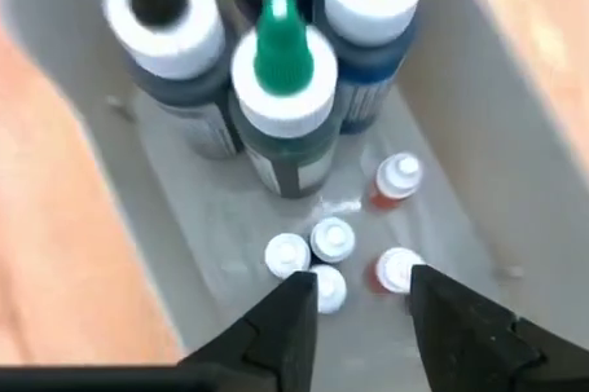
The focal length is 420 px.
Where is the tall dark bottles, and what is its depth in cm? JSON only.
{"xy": [281, 92], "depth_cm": 10.3}
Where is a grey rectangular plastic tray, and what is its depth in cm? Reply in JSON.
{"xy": [530, 220], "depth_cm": 15.8}
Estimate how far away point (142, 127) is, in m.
0.20
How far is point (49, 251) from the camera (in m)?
0.19
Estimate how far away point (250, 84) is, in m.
0.10
